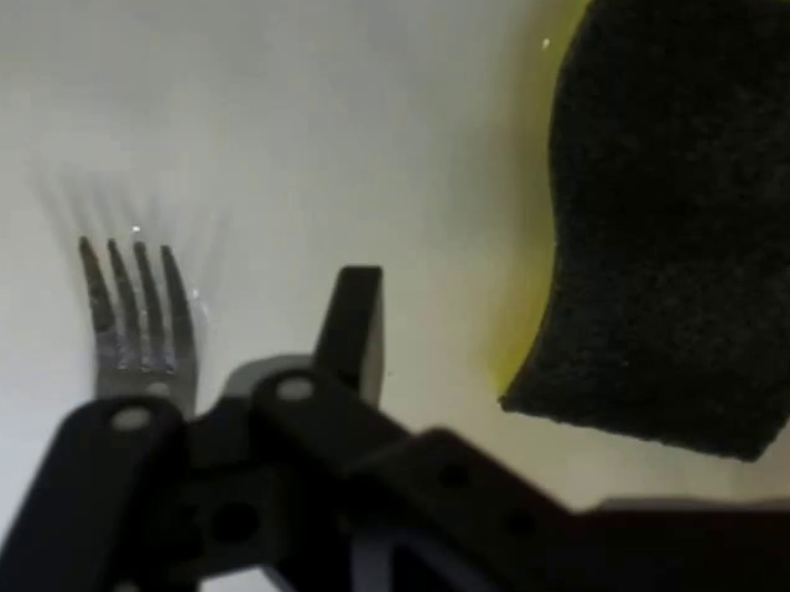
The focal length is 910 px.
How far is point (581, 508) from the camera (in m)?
0.27
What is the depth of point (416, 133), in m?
0.23
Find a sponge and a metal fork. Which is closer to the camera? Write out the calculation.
Sponge: pixel (720, 74), depth ≈ 20.5 cm
Metal fork: pixel (146, 351), depth ≈ 24.1 cm
Compare the depths: 20.5 < 24.1
Answer: sponge
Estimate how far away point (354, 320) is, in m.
0.14
